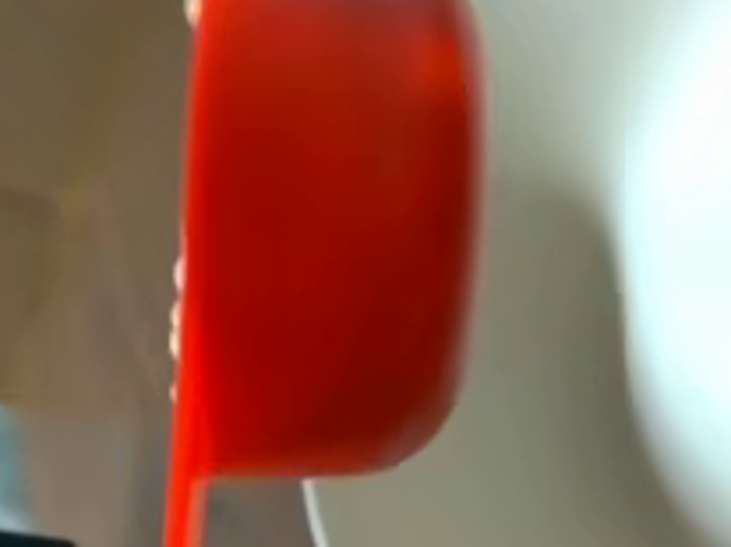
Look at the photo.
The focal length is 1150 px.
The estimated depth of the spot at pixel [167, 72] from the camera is 33.0 inches.
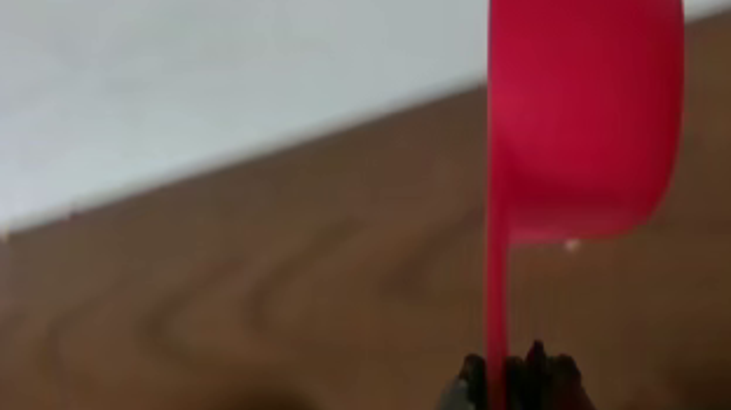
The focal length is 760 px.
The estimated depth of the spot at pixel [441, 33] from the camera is 15.0 inches.
